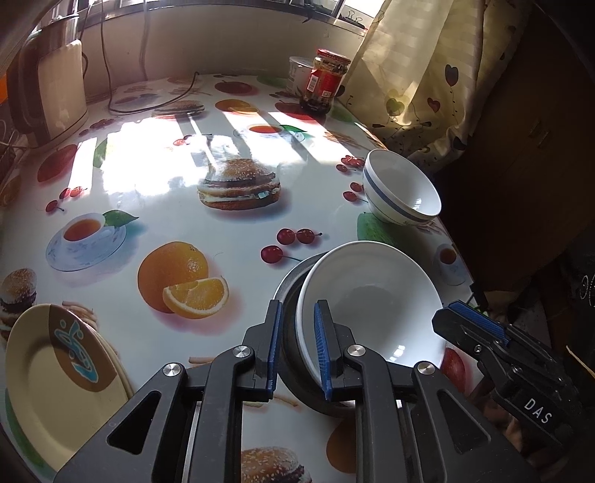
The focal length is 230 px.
Tell me the distance between the camera and the counter @ x=167, y=185. Use cm. Leave out the unit.
21.4

Judging by depth only, is pixel x=379, y=233 nearer to the viewer than the white plate @ x=366, y=301? True or false?
false

Pixel x=207, y=198 is how far from the camera in cm? Leave out the unit.
22.1

Along the viewing direction, how far away is pixel x=396, y=171 in cm? Leave out the unit.
27.5

Report the point-to-point distance between the white plate @ x=366, y=301 and pixel x=396, y=171. Use cm. Leave out the unit.
20.2

In the actual world, pixel x=350, y=165 is how far from pixel x=442, y=104 in cm? Leave out the unit.
48.8

From where this photo was taken, how far away is pixel x=180, y=80 in cm? Leave out the unit.
36.7

